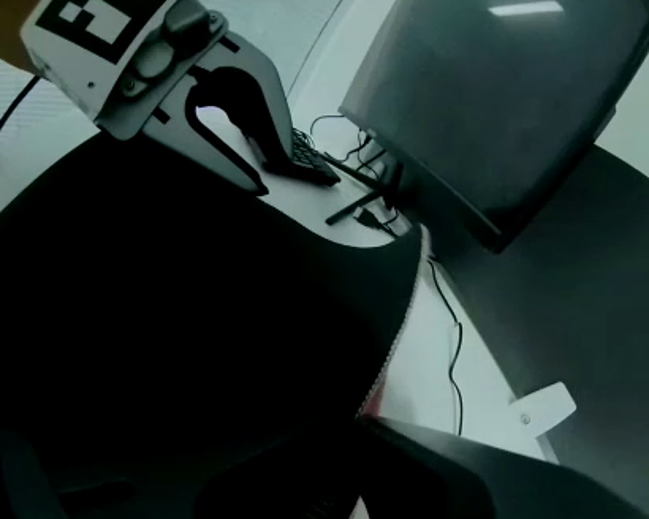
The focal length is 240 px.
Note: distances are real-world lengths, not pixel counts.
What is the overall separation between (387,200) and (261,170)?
0.227m

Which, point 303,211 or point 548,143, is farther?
point 303,211

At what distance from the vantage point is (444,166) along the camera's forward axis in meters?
0.222

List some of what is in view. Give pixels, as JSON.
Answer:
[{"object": "dark monitor", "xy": [527, 78]}]

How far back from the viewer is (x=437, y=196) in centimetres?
21.9

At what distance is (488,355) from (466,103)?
0.905 ft

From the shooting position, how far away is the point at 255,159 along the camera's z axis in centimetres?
35.7

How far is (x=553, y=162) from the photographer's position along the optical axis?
0.388ft

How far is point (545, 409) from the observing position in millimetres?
141

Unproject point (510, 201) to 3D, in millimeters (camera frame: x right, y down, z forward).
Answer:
(133, -48, 147)

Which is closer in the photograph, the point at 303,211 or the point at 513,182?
the point at 513,182

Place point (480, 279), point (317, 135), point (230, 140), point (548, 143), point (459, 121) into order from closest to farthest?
point (548, 143) < point (459, 121) < point (480, 279) < point (230, 140) < point (317, 135)

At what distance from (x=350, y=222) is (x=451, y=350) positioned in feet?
0.660

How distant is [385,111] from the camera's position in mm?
366

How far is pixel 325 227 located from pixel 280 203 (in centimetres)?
5.8

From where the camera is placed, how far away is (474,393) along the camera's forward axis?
0.551 feet

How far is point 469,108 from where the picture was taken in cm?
19.9

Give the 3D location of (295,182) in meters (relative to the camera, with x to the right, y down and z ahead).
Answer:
(-0.042, -0.109, 0.343)
